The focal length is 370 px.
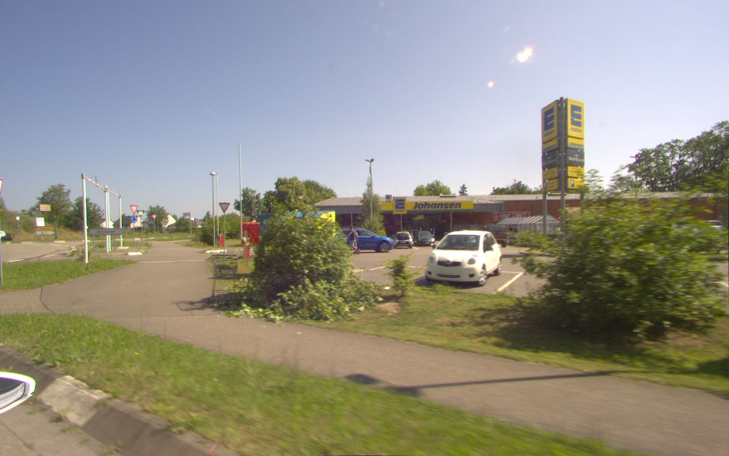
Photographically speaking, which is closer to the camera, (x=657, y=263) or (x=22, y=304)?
(x=657, y=263)

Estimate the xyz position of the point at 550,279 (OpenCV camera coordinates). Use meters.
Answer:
(3.80, 0.87, 7.62)

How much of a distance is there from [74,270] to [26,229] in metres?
48.0

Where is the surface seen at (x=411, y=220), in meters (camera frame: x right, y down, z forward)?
(7.43, -2.25, 59.69)

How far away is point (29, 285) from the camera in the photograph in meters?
10.6

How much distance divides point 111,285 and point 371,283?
7.79 metres

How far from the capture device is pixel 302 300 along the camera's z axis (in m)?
7.76

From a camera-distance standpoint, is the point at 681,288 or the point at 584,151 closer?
the point at 681,288

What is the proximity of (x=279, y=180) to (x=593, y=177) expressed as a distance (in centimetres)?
7493

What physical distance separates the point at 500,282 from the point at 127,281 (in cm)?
1188

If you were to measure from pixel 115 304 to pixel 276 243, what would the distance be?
384cm

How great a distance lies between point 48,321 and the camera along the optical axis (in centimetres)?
623

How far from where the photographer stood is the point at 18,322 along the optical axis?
5.63 m

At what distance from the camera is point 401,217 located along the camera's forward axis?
48.2 m

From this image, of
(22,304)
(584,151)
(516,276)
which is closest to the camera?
(22,304)

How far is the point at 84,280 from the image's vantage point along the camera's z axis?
12101mm

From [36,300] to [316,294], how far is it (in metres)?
6.79

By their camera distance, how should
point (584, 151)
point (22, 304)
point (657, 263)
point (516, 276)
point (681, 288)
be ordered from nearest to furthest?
point (657, 263) < point (681, 288) < point (22, 304) < point (516, 276) < point (584, 151)

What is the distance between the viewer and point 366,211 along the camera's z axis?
3887 centimetres

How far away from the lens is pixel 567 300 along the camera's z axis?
656cm

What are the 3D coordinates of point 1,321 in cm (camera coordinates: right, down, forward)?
(-570, 131, 585)

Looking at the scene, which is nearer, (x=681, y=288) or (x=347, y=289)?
(x=681, y=288)

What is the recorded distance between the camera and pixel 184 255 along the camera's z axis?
72.7ft
